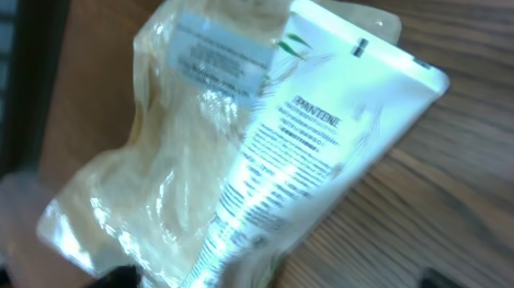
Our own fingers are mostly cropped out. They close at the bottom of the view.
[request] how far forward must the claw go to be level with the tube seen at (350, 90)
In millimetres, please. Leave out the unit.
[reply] 75
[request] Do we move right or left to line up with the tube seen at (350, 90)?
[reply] right
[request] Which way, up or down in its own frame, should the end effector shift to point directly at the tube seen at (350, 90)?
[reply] up
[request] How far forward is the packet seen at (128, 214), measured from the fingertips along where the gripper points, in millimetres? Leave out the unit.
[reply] 132
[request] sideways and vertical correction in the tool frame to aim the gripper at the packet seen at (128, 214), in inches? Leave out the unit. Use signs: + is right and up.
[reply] [-4.0, -2.6]
